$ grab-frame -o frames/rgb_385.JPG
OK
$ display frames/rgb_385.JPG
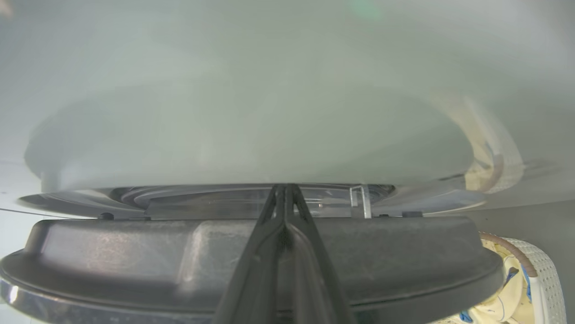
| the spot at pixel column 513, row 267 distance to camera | 33.6 cm |
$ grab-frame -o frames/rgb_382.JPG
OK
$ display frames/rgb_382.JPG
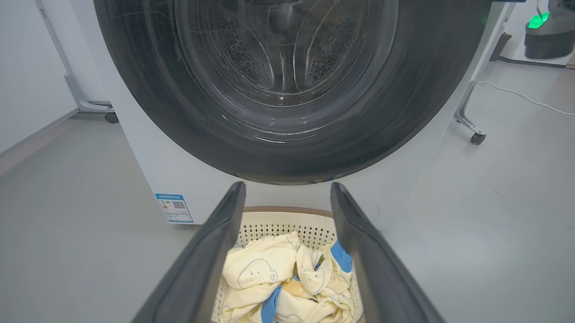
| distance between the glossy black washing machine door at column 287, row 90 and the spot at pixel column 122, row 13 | 25.3 cm |
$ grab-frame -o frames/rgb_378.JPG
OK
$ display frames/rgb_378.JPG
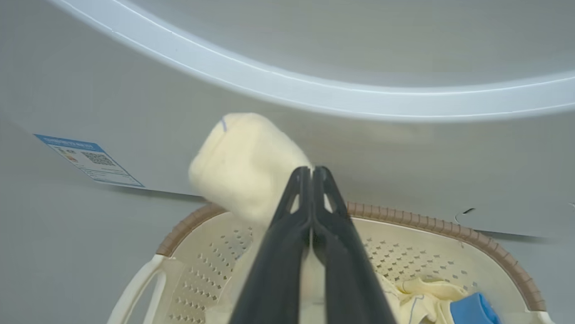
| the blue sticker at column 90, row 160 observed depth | 32.6 cm |
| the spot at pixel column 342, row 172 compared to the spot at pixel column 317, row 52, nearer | The spot at pixel column 317, row 52 |
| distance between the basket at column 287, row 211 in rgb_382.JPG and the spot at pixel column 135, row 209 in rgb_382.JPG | 47.6 cm |
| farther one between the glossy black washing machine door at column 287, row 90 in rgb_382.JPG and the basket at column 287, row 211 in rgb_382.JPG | The basket |
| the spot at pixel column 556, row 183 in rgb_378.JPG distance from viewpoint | 22.5 cm |
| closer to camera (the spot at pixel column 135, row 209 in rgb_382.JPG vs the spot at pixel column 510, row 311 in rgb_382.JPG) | The spot at pixel column 510, row 311 in rgb_382.JPG |
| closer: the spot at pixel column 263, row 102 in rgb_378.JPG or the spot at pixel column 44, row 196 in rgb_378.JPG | The spot at pixel column 263, row 102 in rgb_378.JPG |
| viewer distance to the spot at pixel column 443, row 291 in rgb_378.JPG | 27.9 cm |
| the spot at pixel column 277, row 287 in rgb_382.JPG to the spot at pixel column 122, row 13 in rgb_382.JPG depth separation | 14.5 cm |
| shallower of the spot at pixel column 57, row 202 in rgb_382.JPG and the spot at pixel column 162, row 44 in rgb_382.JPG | The spot at pixel column 162, row 44 in rgb_382.JPG |
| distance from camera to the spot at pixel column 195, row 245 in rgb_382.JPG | 7.2 cm |
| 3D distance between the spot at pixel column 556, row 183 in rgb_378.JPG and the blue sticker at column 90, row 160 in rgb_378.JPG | 42.4 cm |
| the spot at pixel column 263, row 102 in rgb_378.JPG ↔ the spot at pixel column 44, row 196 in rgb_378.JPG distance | 38.2 cm |
